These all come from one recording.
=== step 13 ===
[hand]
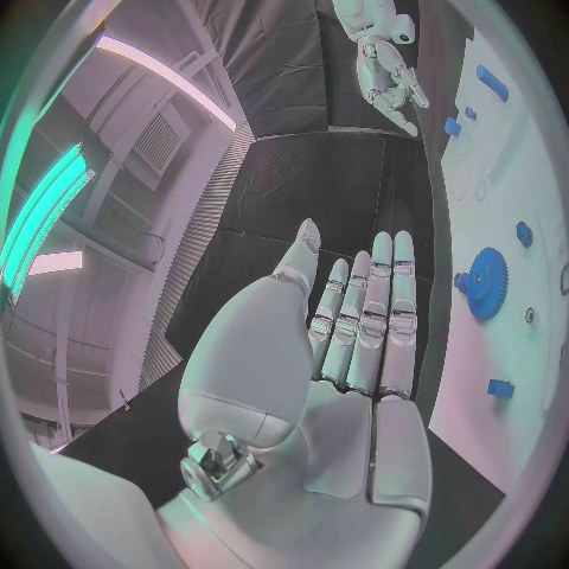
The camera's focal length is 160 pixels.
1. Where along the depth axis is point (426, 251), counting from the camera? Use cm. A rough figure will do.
56 cm
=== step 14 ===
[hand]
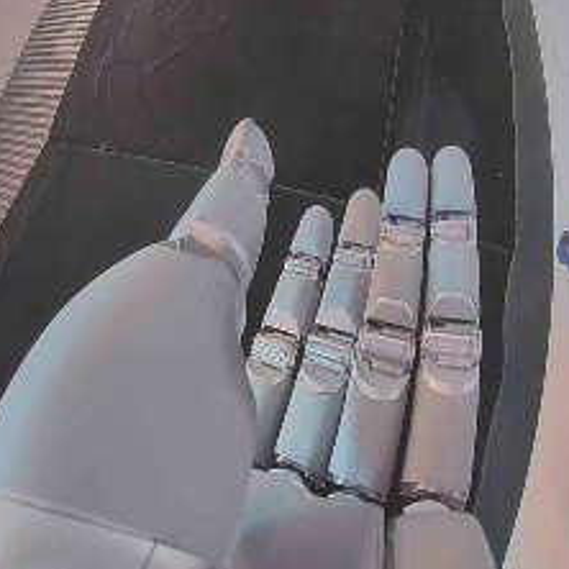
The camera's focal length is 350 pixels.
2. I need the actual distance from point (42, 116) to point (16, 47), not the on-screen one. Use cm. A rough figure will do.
59 cm
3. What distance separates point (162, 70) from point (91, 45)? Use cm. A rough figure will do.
36 cm
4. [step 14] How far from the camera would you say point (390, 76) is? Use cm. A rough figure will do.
77 cm
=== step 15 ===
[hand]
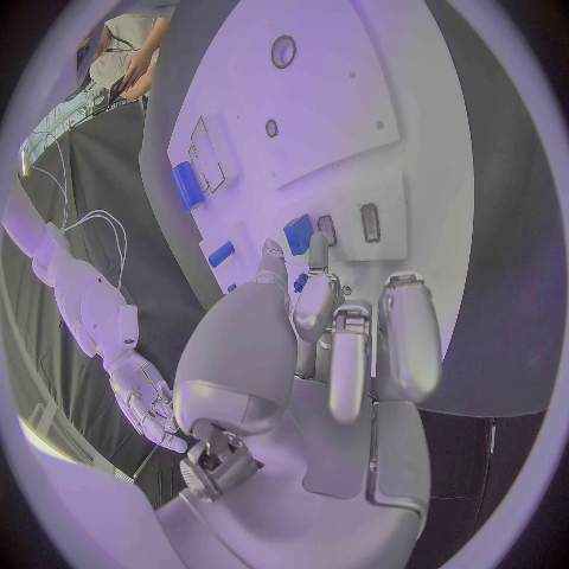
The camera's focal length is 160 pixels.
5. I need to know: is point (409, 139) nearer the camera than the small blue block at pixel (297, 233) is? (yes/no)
Yes
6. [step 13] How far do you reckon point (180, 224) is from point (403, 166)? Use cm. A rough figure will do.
185 cm
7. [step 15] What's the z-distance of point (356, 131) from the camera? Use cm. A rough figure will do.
8 cm
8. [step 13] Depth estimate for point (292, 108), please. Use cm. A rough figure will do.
93 cm
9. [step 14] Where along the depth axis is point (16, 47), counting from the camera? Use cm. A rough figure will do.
113 cm
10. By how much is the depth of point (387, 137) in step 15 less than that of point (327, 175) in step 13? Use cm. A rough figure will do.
78 cm
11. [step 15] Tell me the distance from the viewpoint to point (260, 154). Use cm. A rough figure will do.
13 cm
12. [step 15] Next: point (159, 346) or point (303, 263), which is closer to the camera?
Point (303, 263)
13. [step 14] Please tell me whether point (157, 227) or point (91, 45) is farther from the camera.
Point (91, 45)
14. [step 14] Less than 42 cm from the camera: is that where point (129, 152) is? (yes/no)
No
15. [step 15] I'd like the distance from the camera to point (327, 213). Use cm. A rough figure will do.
12 cm
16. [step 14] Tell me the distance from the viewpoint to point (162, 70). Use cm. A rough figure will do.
87 cm
